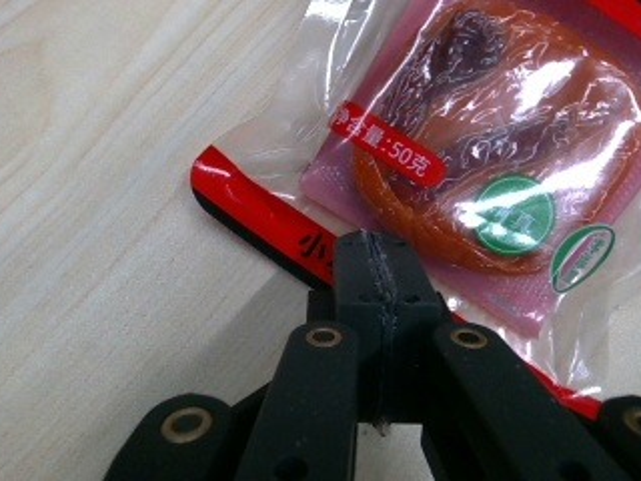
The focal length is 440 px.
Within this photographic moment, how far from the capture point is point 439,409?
0.231 feet

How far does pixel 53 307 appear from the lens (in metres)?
0.112

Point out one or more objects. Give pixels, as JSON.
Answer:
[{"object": "packet", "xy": [497, 171]}]

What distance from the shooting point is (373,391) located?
78mm

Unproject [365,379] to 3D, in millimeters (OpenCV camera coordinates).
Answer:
(8, 25, 78)

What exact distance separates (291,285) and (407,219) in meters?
0.037

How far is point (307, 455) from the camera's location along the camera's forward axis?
48 mm

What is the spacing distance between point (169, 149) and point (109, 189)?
1.9 centimetres

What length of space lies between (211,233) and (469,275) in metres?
0.067

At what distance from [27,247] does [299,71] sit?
8.9cm

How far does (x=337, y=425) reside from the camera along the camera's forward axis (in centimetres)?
5.3

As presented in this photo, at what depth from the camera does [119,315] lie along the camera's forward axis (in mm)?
112

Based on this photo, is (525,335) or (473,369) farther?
(525,335)

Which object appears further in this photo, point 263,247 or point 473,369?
point 263,247

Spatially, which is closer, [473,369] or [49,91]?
[473,369]

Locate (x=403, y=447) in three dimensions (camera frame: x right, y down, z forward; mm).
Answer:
(19, 47, 97)

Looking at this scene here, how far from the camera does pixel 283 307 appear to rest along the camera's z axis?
114 mm

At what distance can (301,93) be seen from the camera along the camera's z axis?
128mm
